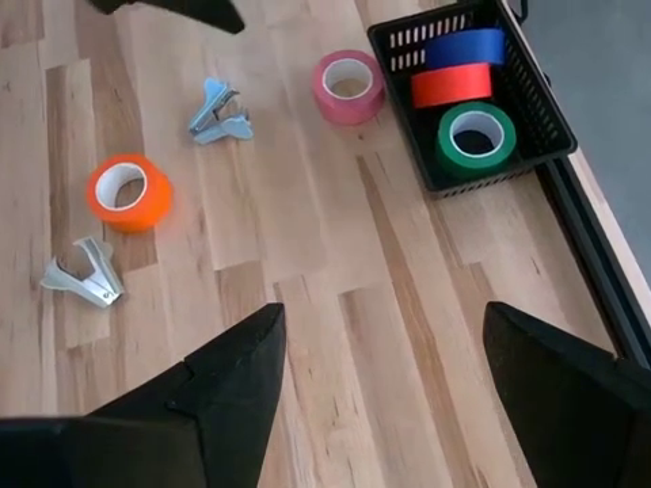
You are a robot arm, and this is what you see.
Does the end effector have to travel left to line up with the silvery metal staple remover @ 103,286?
yes
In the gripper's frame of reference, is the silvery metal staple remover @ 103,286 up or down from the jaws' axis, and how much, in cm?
9.4 centimeters down
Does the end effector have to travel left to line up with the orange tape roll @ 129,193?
yes
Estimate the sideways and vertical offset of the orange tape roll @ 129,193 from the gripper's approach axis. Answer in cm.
20.1 centimeters left / 3.6 centimeters down
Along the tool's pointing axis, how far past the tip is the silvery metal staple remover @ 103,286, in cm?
20.9 centimeters
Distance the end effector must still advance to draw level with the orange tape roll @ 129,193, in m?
0.273 meters
